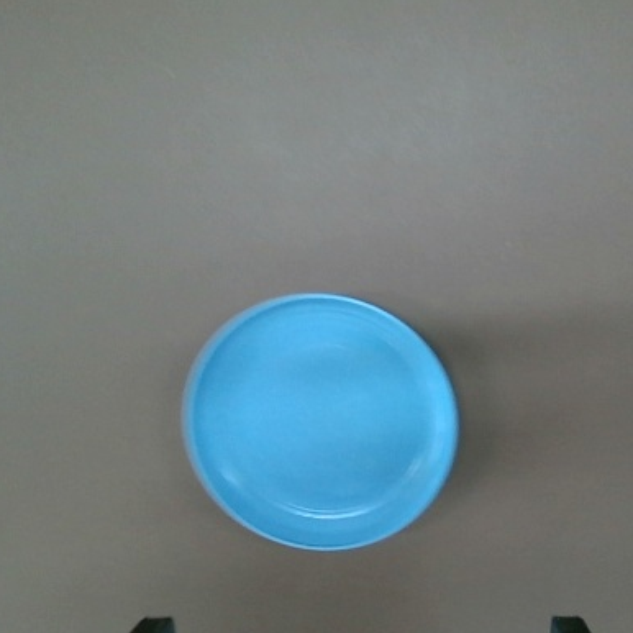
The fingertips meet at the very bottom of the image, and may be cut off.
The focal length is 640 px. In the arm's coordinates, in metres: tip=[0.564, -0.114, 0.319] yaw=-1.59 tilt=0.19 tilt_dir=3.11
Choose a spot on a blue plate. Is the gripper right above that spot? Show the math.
Blue plate: pixel (322, 415)
Where the gripper would land: (391, 354)
Gap right in the image ≈ -0.053 m
Gap up in the image ≈ -0.046 m
Image right, in the arm's axes = (cos(yaw), sin(yaw)) = (cos(-1.59), sin(-1.59)) = (-0.019, -1.000)
Image up, in the arm's axes = (-sin(yaw), cos(yaw)) = (1.000, -0.019)
Move = gap right · image right + gap up · image up = -0.053 · (-0.019, -1.000) + (-0.046) · (1.000, -0.019) = (-0.045, 0.054) m
New position = tip + move = (0.564, -0.114) + (-0.045, 0.054) = (0.519, -0.060) m
Distance to move = √((-0.045)² + 0.054²) = 0.070 m
Lined up (within 0.02 m)? 0.070 ≥ 0.02, so no
